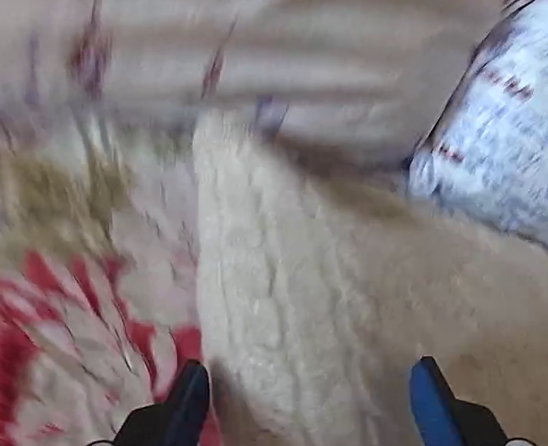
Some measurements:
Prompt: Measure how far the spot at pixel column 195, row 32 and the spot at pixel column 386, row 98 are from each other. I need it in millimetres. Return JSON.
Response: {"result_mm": 115}

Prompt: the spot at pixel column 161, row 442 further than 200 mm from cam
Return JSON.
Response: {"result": false}

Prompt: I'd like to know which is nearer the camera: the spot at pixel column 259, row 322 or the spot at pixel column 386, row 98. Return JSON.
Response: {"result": "spot at pixel column 259, row 322"}

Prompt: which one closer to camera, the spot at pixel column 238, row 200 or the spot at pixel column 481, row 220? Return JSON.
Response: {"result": "spot at pixel column 238, row 200"}

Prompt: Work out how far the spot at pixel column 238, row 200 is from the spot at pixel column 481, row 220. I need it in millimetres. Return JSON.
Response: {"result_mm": 209}

